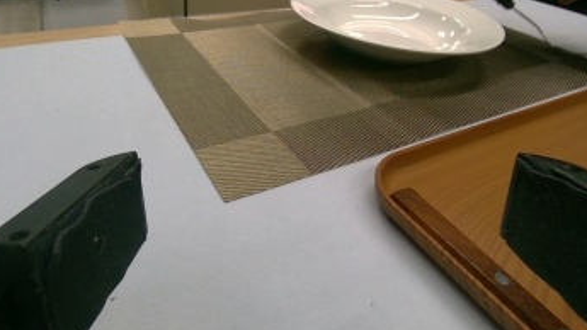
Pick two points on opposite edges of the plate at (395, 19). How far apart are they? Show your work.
Real span ~ 19.6 cm
Opposite edges: (297, 14), (503, 35)
Apparent span = sqrt((503 - 297)**2 + (35 - 14)**2) = 207 px
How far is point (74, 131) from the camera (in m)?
0.24
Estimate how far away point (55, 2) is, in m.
2.58
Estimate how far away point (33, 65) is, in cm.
30.7
